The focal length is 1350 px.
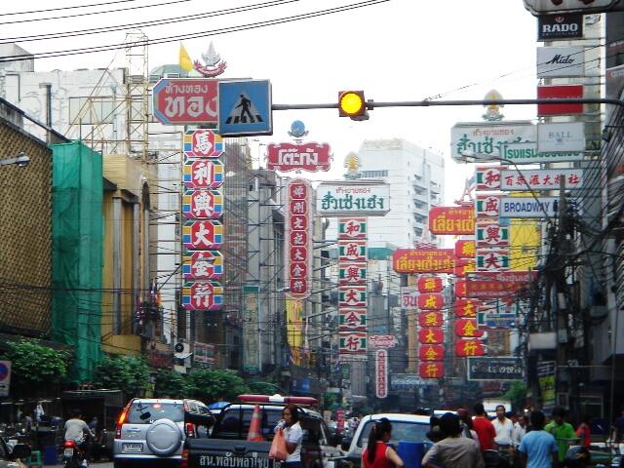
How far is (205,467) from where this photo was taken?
17.7m

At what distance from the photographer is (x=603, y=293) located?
4228 centimetres

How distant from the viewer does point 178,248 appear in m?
75.2

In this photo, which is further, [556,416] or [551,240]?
[551,240]

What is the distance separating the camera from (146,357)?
61812 millimetres

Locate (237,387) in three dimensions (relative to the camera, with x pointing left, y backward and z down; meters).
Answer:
(3.78, -68.50, 7.79)

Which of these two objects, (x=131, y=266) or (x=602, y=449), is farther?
(x=131, y=266)

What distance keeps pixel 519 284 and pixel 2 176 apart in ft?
73.5

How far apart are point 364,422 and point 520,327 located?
40.2m

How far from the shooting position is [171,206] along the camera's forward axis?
78.2 meters

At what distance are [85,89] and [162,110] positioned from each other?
21996 mm

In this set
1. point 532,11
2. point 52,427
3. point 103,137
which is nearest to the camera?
point 532,11

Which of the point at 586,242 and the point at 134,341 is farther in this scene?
the point at 134,341

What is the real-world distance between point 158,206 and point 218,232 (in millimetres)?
15100

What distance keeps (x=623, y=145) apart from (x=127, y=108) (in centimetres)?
4073

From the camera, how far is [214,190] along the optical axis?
60.8 meters

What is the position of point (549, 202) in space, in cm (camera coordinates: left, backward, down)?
(-790, -4494, -105)

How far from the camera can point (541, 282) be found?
5094cm

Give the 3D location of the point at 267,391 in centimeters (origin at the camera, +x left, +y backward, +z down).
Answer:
(262, -7975, 930)

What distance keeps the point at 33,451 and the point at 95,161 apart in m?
23.7

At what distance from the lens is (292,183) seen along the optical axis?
7538 cm

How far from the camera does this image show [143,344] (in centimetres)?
6391

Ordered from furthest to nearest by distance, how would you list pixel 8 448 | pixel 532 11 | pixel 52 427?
pixel 52 427, pixel 532 11, pixel 8 448
